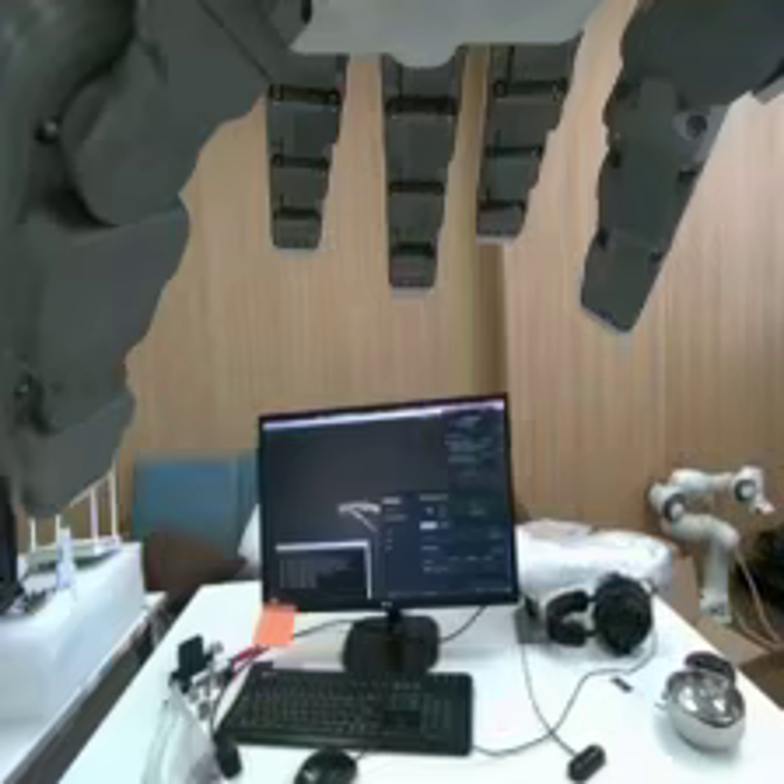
<question>Estimate the actual length of the monitor at pixel (x=397, y=509).
(A) 110.8 cm
(B) 25.0 cm
(C) 11.8 cm
(D) 52.6 cm</question>
<answer>(D)</answer>
<question>I'm trying to figure out if the black keyboard at pixel (x=432, y=715) or the monitor at pixel (x=397, y=509) is closer to the camera. Which?
(A) the black keyboard
(B) the monitor</question>
<answer>(A)</answer>
